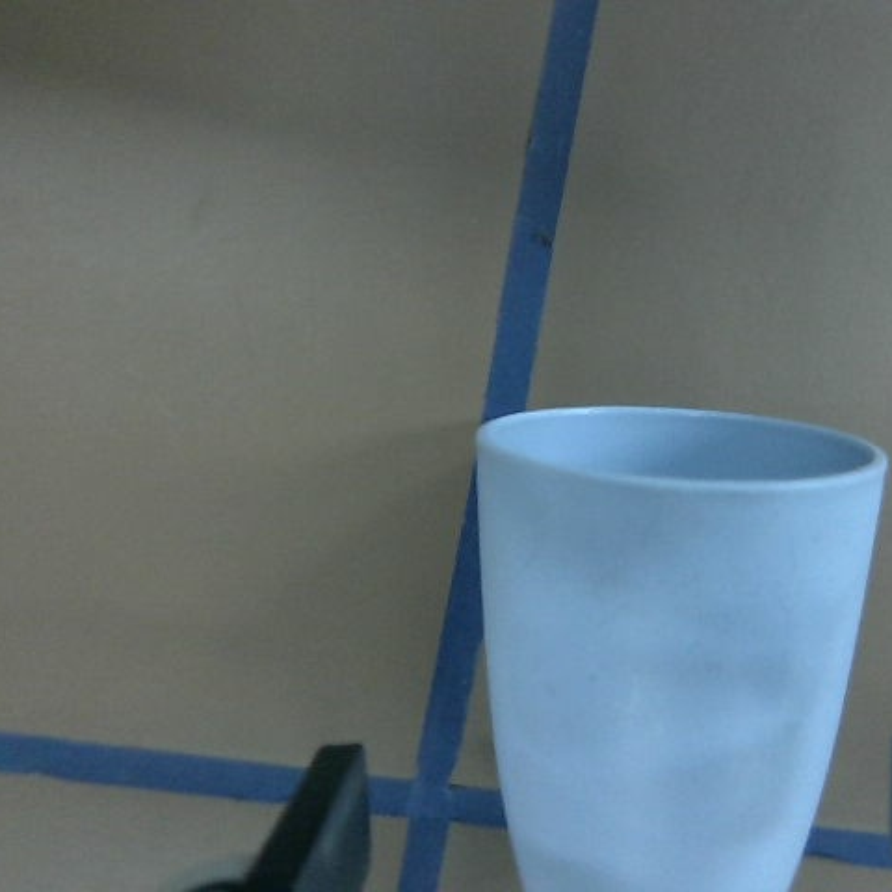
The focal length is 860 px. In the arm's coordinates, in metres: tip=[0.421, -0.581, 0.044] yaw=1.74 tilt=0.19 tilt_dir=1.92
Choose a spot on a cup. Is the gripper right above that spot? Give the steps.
Cup: at (677, 552)
Going straight down, the gripper lands at: (623, 759)
Offset right in the picture ≈ 0.008 m
Offset up in the picture ≈ 0.040 m
Picture right, in the arm's axes = (cos(yaw), sin(yaw)) = (cos(1.74), sin(1.74)) = (-0.168, 0.986)
Picture up, in the arm's axes = (-sin(yaw), cos(yaw)) = (-0.986, -0.168)
Move = offset right × picture right + offset up × picture up = 0.008 × (-0.168, 0.986) + 0.040 × (-0.986, -0.168) = (-0.041, 0.001) m
Goal = tip + move = (0.421, -0.581) + (-0.041, 0.001) = (0.380, -0.580) m
Distance to move = √((-0.041)² + 0.001²) = 0.041 m
Lined up (within 0.02 m)? 0.041 ≥ 0.02, so no
